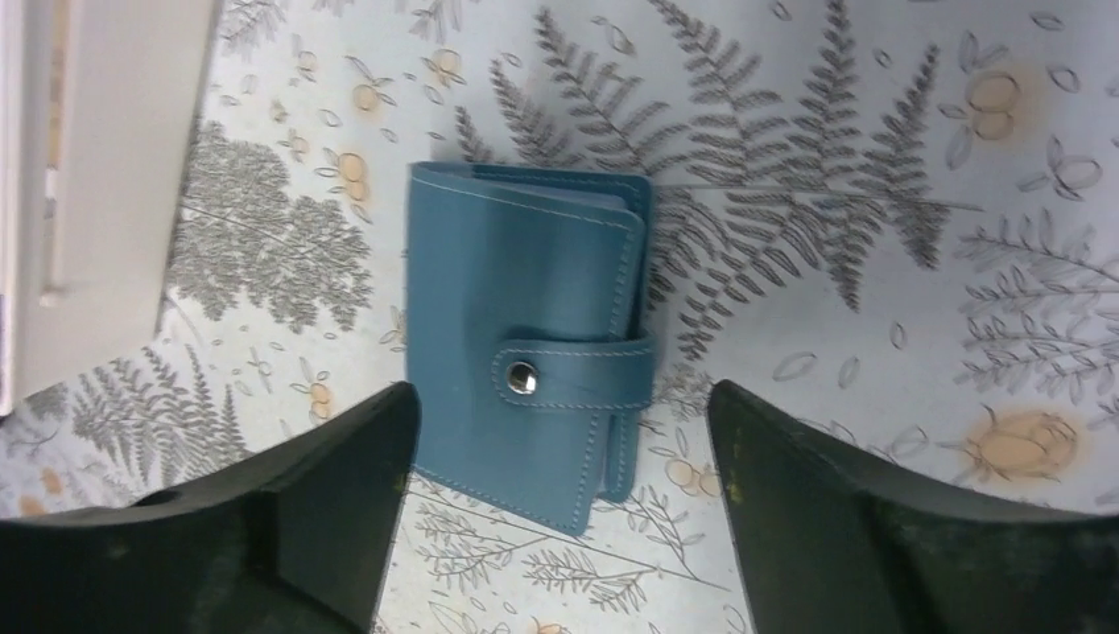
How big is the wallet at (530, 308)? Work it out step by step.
Physical size ≈ 10.9 cm
Endpoints: (524, 517), (535, 168)
Size in pixels = √((535 − 524)² + (517 − 168)²) = 349 px
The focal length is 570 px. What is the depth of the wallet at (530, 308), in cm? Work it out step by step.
Distance = focal length × physical size / size in pixels = 570 × 10.9 / 349 = 17.8 cm
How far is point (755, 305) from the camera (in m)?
0.155
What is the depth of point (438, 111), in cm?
17.7
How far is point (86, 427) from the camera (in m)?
0.326
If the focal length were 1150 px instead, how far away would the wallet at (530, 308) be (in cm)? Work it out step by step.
Distance = focal length × physical size / size in pixels = 1150 × 10.9 / 349 = 35.9 cm
